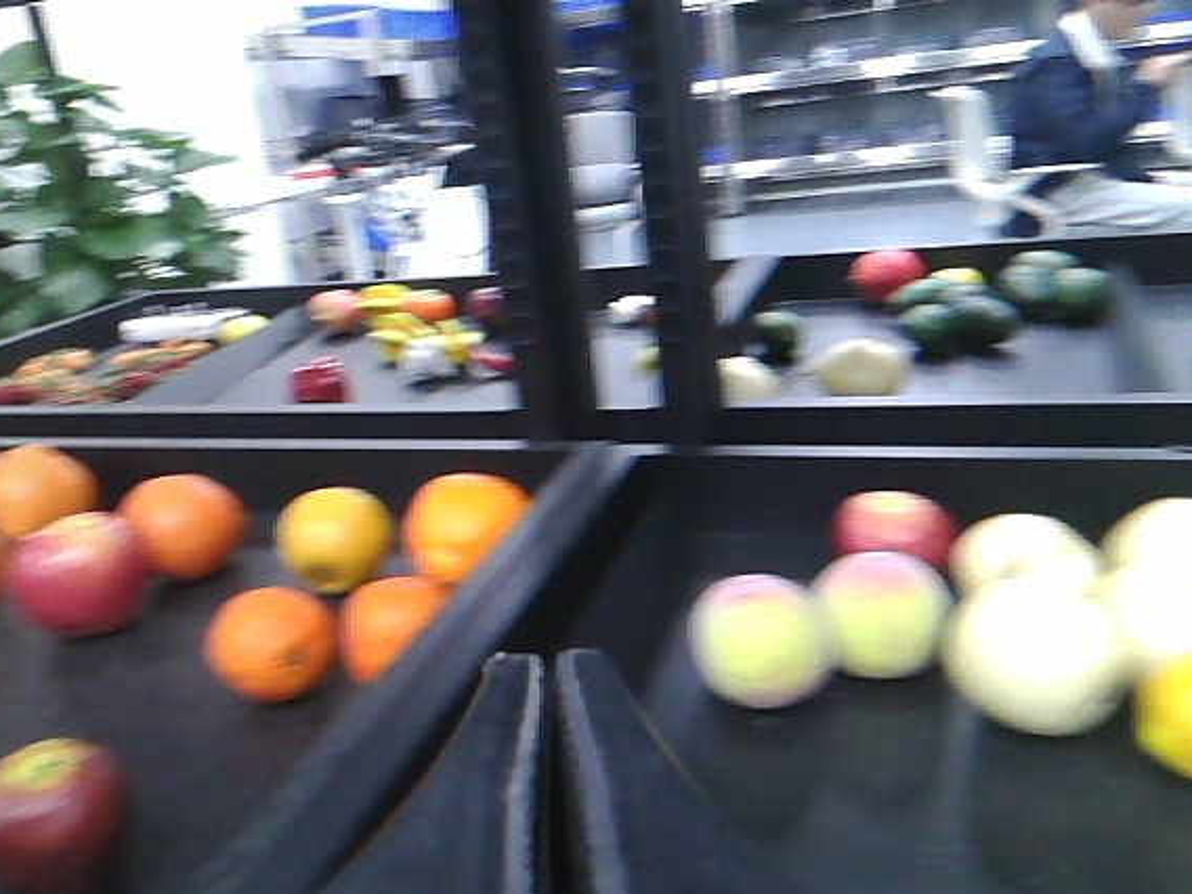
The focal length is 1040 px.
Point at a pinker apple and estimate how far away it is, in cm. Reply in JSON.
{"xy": [74, 573], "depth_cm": 77.4}
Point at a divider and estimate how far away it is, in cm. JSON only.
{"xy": [410, 695], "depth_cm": 54.9}
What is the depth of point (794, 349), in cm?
128.0
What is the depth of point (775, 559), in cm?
79.7
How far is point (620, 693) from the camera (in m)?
0.10
